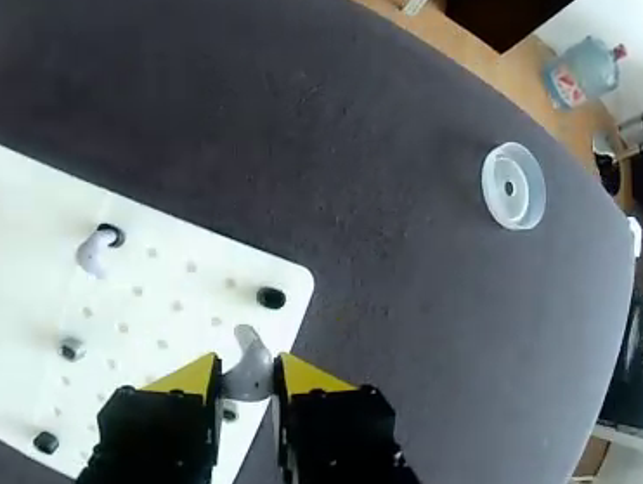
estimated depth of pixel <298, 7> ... 20 centimeters.
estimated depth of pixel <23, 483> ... 13 centimeters.
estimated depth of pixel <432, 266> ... 22 centimeters.
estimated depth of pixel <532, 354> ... 25 centimeters.
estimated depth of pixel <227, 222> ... 18 centimeters.
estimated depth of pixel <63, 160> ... 15 centimeters.
